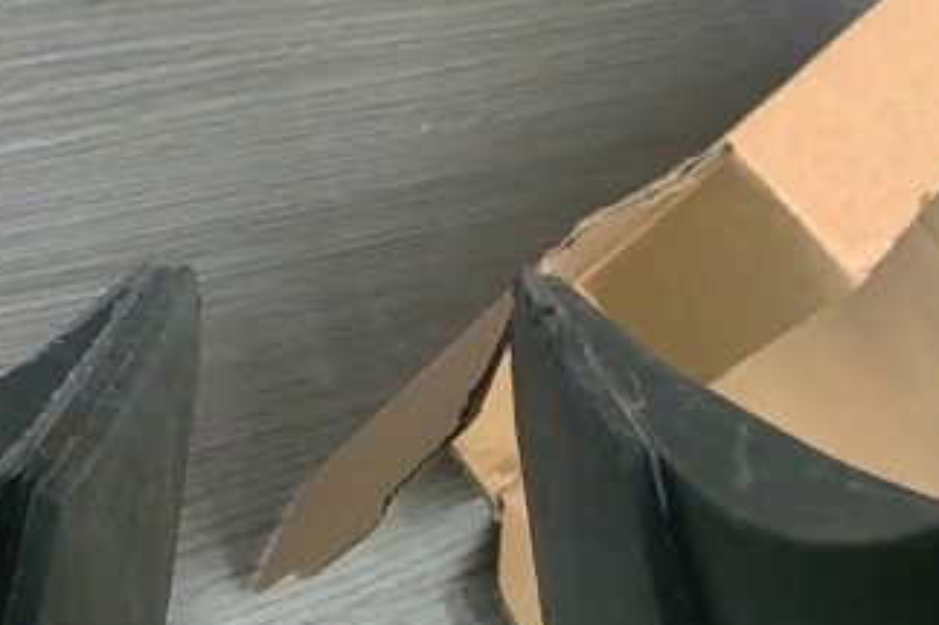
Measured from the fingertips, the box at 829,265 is 74 millimeters away.
